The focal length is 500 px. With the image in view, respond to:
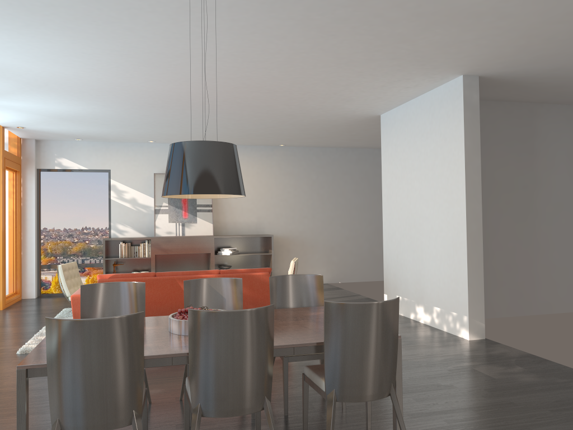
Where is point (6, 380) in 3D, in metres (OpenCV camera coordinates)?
(-2.59, 1.57, 4.58)

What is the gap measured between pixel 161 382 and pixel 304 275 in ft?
5.32

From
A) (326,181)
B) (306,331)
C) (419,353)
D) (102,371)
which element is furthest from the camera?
(326,181)

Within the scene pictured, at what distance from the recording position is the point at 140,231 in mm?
10441

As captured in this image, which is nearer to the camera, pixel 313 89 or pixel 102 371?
pixel 102 371

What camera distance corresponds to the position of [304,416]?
3.25 meters

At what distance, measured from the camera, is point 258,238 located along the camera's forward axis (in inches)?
430

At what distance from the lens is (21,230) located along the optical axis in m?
9.80

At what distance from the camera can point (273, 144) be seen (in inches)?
430

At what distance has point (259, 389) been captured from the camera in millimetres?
2702

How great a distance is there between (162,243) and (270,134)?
3.05 meters

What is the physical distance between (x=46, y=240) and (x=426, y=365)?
321 inches

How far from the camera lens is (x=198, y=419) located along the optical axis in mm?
2639

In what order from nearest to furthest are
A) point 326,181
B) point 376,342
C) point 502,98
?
point 376,342
point 502,98
point 326,181

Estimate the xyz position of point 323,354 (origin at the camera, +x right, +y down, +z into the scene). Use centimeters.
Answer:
(28, 108, 375)

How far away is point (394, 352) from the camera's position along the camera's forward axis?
2.92 meters

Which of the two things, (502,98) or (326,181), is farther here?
(326,181)

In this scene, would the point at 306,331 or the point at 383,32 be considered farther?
the point at 383,32

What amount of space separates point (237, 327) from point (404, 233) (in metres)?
5.18

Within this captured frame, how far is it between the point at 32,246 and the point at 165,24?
7163 mm

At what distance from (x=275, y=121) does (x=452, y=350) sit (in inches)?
187

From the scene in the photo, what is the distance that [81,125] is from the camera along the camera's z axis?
8535 millimetres

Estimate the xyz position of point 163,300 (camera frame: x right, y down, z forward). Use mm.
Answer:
(-1453, 1067, 5870)
